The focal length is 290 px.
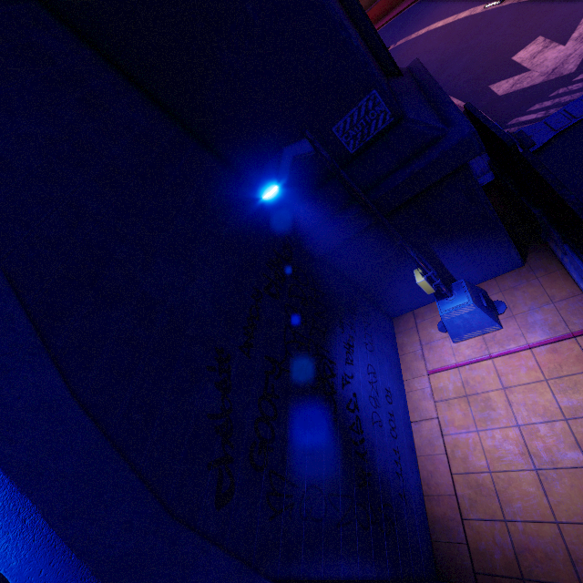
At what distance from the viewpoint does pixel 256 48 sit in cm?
446

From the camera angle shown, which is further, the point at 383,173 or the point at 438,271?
the point at 438,271

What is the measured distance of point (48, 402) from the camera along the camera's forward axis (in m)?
2.23

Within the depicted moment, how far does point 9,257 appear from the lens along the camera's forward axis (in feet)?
8.87

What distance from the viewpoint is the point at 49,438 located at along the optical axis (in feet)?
7.04

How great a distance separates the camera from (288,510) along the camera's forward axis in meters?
3.63

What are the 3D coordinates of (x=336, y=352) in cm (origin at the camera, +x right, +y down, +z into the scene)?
(90, 123, 584)

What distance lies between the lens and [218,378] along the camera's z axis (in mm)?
3711

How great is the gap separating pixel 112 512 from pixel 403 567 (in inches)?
188

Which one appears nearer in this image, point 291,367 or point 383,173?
point 291,367

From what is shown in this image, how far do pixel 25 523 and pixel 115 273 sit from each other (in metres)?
2.25

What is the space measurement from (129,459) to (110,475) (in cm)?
42

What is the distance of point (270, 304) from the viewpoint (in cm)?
502

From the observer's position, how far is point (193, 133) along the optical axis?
5.50m

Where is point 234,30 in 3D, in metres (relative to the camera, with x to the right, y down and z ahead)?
(-0.84, -3.87, 4.32)

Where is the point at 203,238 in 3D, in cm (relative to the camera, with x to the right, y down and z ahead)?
(-138, -83, 457)

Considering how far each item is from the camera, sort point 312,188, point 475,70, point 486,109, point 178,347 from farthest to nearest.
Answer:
point 475,70, point 486,109, point 312,188, point 178,347

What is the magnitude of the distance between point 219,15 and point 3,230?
4.07 metres

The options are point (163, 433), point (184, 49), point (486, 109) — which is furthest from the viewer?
point (486, 109)

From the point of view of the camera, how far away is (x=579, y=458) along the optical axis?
15.2 feet

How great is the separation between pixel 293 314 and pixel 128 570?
3.82 meters

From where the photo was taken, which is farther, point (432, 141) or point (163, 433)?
point (432, 141)

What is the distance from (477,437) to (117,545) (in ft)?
20.2
